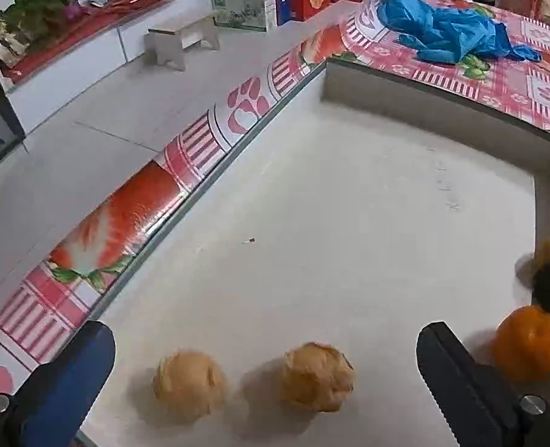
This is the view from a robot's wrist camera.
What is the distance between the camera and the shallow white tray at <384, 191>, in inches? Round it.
Approximately 9 inches.

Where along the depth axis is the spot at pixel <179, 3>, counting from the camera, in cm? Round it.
151 centimetres or so.

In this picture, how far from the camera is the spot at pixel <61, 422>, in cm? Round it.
About 7 centimetres.

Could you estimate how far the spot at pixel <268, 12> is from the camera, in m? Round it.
The camera is 1.64 metres from the spot at pixel <268, 12>.

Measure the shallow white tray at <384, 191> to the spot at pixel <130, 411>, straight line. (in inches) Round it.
The distance is about 7 inches.

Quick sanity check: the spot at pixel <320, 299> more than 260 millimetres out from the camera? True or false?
False

